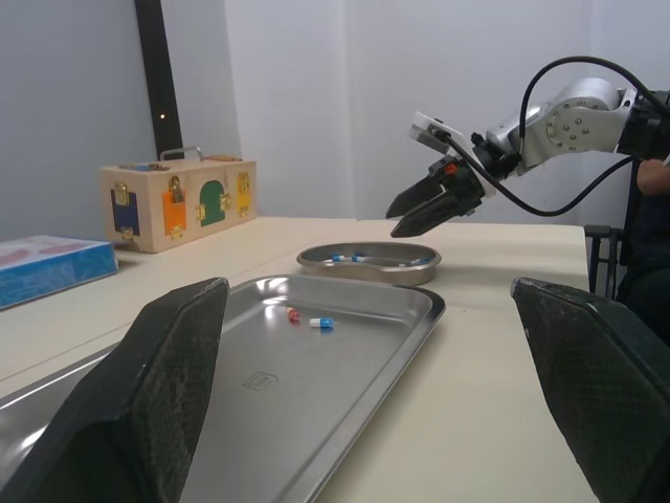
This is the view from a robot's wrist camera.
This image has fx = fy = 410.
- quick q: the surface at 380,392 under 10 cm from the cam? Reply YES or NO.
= NO
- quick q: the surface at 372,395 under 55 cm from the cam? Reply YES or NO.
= YES
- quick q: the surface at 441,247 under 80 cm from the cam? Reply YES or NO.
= YES
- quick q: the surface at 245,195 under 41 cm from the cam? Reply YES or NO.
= NO
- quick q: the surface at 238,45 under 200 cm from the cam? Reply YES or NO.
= YES
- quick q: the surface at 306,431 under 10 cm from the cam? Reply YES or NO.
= NO
